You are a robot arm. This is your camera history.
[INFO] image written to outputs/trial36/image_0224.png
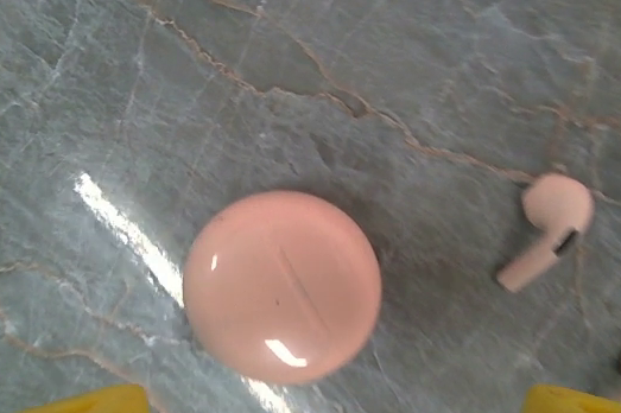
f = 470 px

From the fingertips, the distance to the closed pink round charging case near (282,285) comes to 3.1 cm.
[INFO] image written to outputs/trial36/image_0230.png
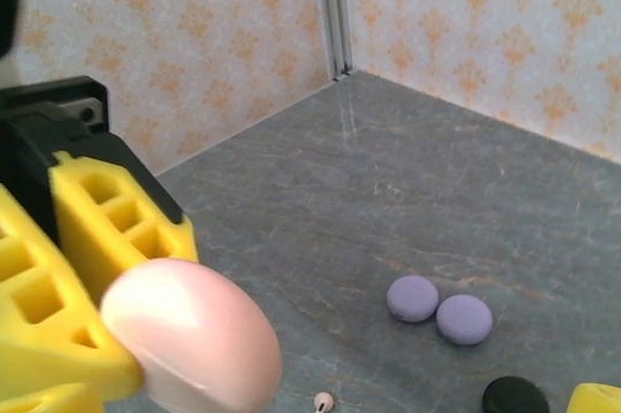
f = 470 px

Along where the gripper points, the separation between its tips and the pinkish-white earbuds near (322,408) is 21.4 cm.
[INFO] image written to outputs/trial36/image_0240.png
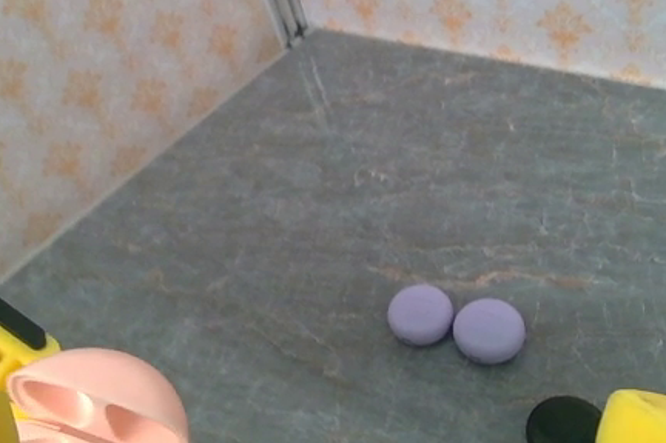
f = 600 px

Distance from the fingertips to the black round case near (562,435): 32.2 cm.
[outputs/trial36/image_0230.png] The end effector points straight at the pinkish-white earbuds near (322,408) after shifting 1.0 cm to the left and 23.0 cm down.
